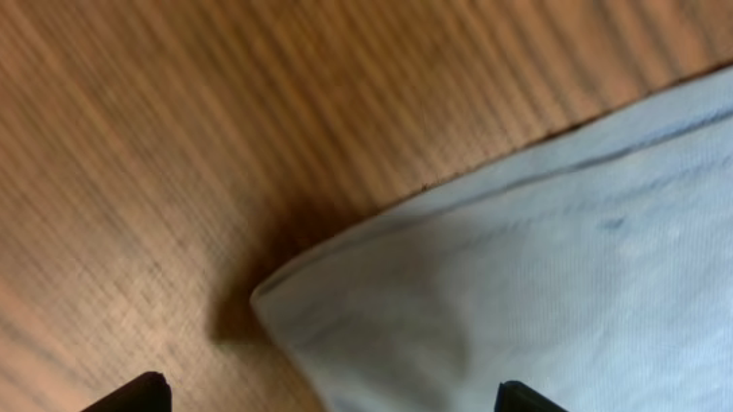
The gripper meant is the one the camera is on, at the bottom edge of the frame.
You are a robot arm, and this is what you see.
Relative to where the jaws point in the wrist view, the cloth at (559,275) is two centimetres up.
The forward offset of the cloth from the gripper's fingertips along the tool axis is two centimetres.
